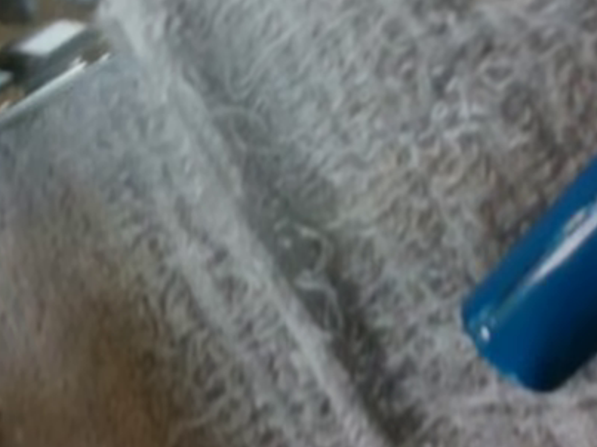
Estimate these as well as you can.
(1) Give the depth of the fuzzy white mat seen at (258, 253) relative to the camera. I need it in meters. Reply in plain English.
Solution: 0.144 meters from the camera.
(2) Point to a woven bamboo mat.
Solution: This image doesn't seem to have a woven bamboo mat in it.
